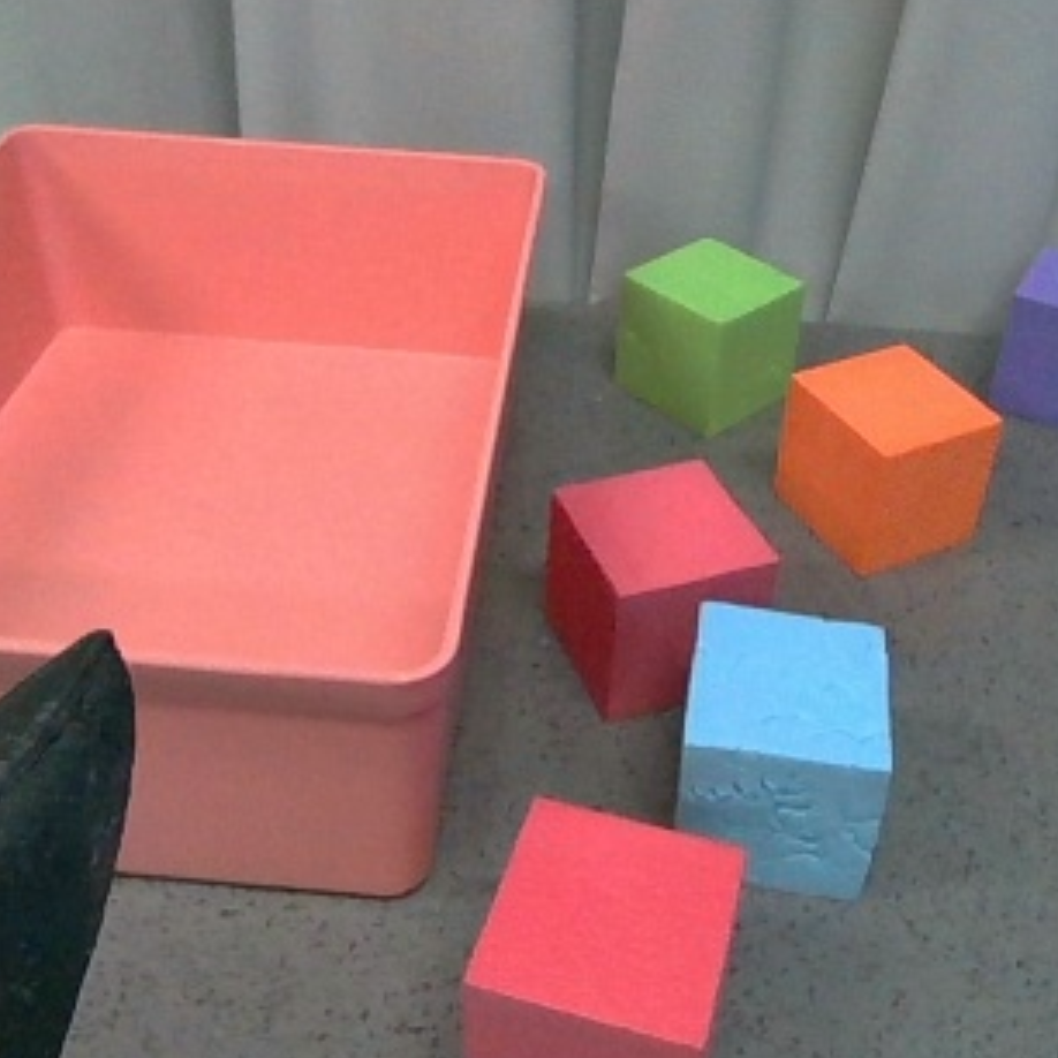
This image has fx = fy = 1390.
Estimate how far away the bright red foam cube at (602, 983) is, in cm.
32.9
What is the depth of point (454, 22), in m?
0.649
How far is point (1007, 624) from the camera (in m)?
0.535
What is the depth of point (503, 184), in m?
0.620
